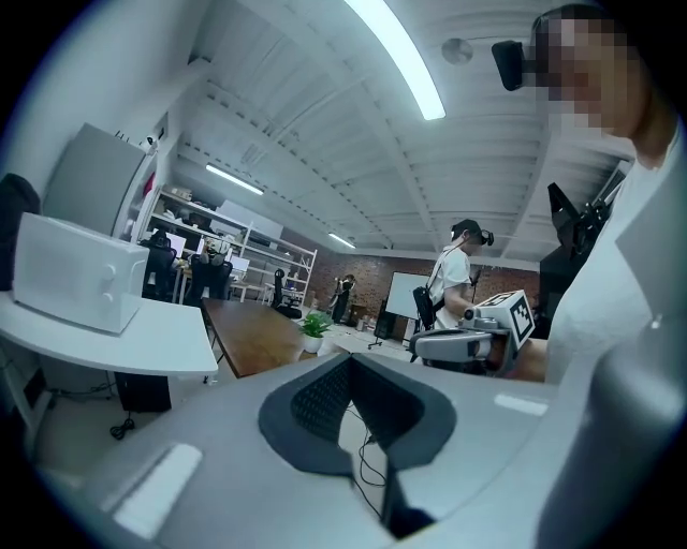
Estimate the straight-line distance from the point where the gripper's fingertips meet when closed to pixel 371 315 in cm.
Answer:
503.7

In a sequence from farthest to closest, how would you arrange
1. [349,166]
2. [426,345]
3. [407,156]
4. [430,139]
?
[349,166] → [407,156] → [430,139] → [426,345]

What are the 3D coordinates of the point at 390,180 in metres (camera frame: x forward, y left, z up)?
(2.403, -0.693, 1.535)

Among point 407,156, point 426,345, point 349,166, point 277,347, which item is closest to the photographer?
point 426,345

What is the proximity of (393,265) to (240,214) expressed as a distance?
15.502 ft

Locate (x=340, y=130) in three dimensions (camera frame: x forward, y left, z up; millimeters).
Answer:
(1650, 88, 1817)

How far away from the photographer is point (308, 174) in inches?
100.52

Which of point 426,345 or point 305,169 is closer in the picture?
point 426,345

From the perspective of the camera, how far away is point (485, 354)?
16.8 cm

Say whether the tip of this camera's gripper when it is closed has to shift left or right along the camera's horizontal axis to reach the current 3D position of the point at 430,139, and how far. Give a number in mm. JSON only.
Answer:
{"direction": "right", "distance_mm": 958}

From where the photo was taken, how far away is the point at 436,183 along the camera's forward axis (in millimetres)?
2142

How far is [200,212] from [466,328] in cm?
414.8

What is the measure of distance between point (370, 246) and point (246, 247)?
383.6 cm

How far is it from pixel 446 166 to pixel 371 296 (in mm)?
4007

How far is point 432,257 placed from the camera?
14.113 feet

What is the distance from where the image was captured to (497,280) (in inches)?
128.95

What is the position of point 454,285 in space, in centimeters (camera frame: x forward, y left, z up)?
(74.4, -54.5, -5.9)

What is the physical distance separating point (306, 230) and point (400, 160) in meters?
3.776

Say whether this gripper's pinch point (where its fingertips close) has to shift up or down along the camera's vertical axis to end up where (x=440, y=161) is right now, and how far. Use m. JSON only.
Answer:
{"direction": "up", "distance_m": 1.530}

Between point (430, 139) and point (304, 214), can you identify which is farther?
point (304, 214)

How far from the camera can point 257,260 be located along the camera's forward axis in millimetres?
4550

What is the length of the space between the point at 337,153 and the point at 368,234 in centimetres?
270.0

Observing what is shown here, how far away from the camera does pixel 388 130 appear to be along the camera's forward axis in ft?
4.778

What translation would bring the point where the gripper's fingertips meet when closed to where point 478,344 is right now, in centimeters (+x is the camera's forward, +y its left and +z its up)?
(5.7, -16.0, -3.8)

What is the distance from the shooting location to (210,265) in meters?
1.582

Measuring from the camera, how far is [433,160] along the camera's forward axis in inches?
68.24

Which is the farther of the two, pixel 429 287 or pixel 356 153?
pixel 356 153
